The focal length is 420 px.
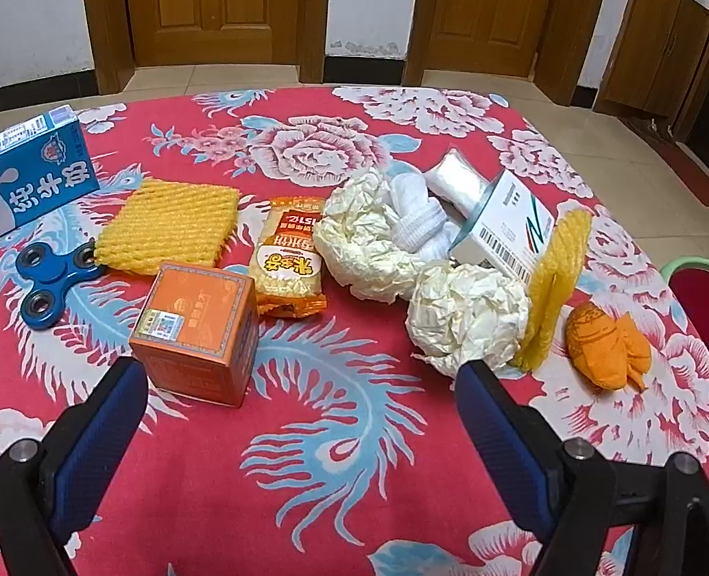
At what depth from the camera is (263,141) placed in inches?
13.12

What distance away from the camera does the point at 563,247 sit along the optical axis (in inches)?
6.89

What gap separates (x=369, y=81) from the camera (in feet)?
5.493

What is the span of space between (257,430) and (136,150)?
0.263 metres

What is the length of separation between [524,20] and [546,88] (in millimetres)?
391

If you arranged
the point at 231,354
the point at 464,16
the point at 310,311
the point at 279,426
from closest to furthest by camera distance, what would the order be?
1. the point at 231,354
2. the point at 279,426
3. the point at 310,311
4. the point at 464,16

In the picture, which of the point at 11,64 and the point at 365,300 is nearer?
the point at 365,300

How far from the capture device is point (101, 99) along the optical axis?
1.420m

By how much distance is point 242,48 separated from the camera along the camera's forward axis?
64.41 inches

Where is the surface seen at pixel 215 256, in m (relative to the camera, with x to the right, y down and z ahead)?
(-0.080, -0.018, 0.234)

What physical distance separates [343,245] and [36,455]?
16.5 cm

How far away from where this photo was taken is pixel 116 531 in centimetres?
14.2

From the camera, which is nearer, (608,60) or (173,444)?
(173,444)

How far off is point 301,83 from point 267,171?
5.008ft

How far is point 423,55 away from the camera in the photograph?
1.640 m

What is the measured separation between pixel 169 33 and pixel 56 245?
1816 millimetres

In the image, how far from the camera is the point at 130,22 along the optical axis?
143.8 cm

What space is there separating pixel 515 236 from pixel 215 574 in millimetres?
223

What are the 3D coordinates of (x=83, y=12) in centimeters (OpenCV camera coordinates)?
(-105.2, -108.0, 114.4)

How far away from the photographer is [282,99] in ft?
1.279

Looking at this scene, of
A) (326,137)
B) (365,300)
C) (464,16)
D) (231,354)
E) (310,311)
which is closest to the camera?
(231,354)

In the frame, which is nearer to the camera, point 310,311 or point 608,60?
point 310,311

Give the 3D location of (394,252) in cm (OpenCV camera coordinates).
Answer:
(2.0, -1.7, 21.0)
